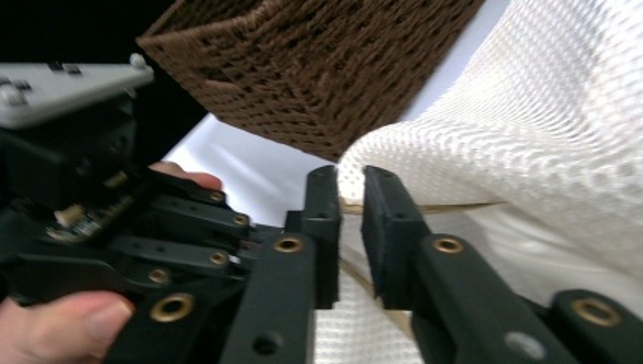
**Question:** dist the spot at pixel x=73, y=334 to the spot at pixel x=411, y=226? In millimetres, please. Use a full sentence.
**Answer:** The spot at pixel x=411, y=226 lies at a distance from the spot at pixel x=73, y=334 of about 128 millimeters.

**Question:** I'd like the distance from the camera to the spot at pixel x=411, y=226. In millimetres, please. Use a full sentence.
**Answer:** From the viewpoint of this photo, the spot at pixel x=411, y=226 is 72 millimeters away.

**Question:** Given 100 millimeters, is the spot at pixel x=372, y=199 nearer the camera than that?
**Answer:** yes

**Question:** In three-dimensional space, how far apart are the spot at pixel x=287, y=191 and the spot at pixel x=119, y=304? In millimetres, please. Use a full sentence.
**Answer:** The vector from the spot at pixel x=287, y=191 to the spot at pixel x=119, y=304 has a length of 151 millimeters.

**Question:** i need the depth for the spot at pixel x=266, y=58
In millimetres, please. Use a full sentence.
**Answer:** The camera sees the spot at pixel x=266, y=58 at a depth of 181 millimeters.

